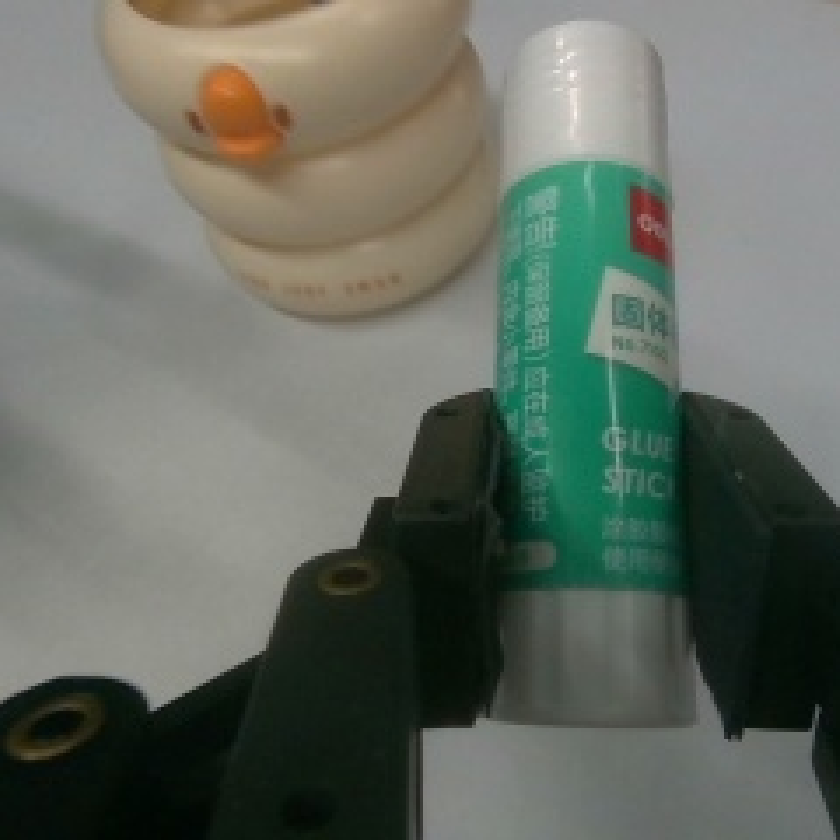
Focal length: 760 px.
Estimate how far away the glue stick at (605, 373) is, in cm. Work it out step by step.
Actual size: about 1.9 cm
Edge pixels: (497, 372), (676, 375)
Apparent size = sqrt((676 - 497)^2 + (375 - 372)^2) = 179 px
Distance from the camera = focal length * actual size / apparent size = 760 * 1.9 / 179 = 8.1 cm
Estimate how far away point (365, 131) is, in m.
0.199
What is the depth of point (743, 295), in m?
0.245
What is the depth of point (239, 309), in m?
0.267
